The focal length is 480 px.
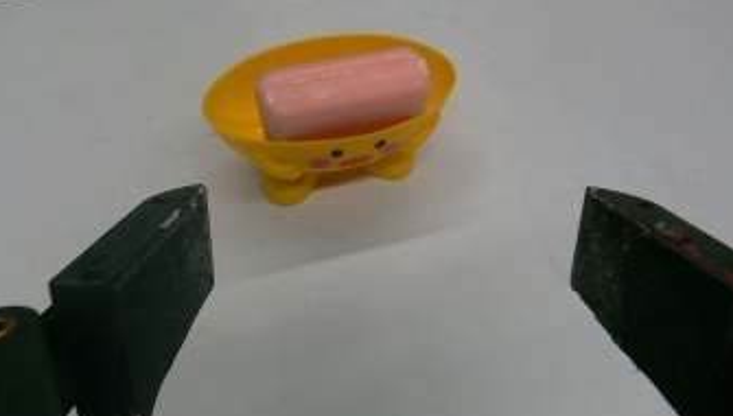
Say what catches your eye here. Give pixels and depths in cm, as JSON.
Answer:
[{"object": "pink soap bar", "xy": [344, 90], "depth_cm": 20.0}, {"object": "yellow soap dish", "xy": [292, 156], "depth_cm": 21.3}]

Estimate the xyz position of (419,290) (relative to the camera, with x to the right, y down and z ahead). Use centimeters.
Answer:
(2.5, 3.9, 23.2)

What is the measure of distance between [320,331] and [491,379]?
0.08m

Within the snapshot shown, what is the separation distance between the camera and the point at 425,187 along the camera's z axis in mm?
268

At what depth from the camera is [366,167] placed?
0.27 metres

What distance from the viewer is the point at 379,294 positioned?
0.23m

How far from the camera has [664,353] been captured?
0.251 feet

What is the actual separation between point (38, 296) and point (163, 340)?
0.19 metres

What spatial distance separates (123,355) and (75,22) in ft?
1.20

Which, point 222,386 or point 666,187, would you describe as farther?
point 666,187

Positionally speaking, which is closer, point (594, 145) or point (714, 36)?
point (594, 145)

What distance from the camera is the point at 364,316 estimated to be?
223mm

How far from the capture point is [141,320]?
0.226ft

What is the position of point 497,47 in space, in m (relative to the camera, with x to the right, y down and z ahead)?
(0.097, -0.119, 0.349)

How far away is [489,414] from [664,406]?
0.250ft

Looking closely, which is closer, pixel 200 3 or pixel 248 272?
pixel 248 272

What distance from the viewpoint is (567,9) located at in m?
0.38

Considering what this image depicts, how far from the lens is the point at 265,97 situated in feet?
0.64
